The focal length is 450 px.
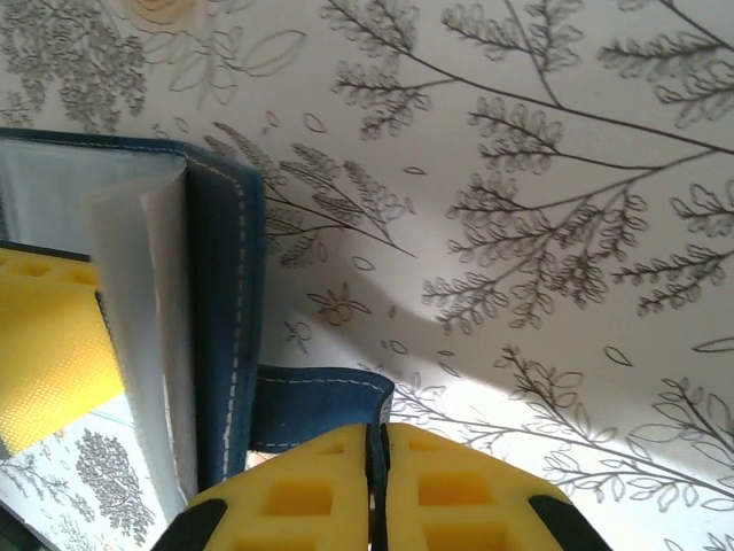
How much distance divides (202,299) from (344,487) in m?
0.057

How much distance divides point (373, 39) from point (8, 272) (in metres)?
0.106

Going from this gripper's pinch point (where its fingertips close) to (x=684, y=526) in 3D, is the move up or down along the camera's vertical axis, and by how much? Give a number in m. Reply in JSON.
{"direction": "down", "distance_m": 0.018}

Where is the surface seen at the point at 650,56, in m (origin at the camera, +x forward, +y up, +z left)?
(0.076, 0.038, -0.048)

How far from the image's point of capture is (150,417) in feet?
0.323

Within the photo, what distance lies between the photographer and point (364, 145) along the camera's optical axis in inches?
4.18

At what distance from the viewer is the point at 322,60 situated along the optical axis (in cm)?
10.6

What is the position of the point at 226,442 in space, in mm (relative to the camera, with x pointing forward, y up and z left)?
(106, -40, 34)

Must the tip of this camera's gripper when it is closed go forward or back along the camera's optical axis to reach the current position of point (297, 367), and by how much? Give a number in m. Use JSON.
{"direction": "forward", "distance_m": 0.041}

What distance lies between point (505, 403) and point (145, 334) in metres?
0.083

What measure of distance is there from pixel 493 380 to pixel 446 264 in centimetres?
3.0

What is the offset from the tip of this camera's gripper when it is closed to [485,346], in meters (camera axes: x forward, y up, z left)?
(0.012, 0.019, -0.026)

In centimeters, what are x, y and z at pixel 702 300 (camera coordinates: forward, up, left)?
(8.2, -0.5, -6.1)

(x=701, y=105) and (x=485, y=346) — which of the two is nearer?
(x=701, y=105)

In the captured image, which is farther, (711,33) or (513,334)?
(513,334)

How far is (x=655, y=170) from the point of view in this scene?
3.16 inches

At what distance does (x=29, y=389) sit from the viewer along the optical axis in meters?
0.113

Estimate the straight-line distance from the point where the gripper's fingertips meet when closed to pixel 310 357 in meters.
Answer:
0.045

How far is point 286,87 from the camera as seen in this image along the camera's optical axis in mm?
112

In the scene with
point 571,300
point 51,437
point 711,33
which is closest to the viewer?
point 711,33

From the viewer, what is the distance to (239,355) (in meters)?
0.102

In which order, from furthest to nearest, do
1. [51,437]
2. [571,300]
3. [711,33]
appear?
[51,437], [571,300], [711,33]

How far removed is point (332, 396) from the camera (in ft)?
0.405

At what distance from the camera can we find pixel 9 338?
0.107 metres

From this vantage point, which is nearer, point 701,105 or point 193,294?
point 701,105

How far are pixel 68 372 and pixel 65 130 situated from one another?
0.096 meters
